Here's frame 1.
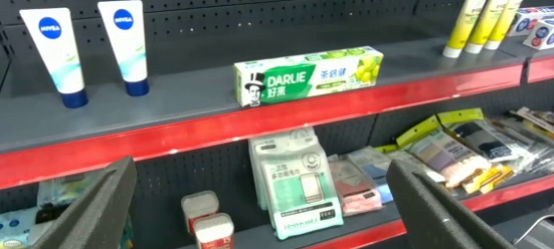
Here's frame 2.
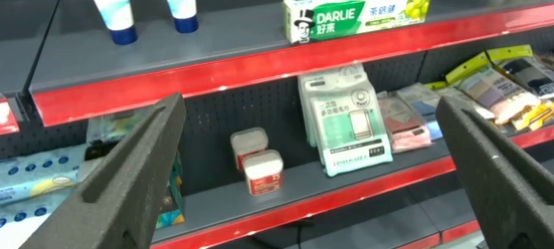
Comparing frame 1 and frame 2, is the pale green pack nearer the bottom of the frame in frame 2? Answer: no
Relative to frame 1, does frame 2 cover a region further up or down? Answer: down
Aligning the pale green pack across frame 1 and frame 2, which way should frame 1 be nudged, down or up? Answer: up
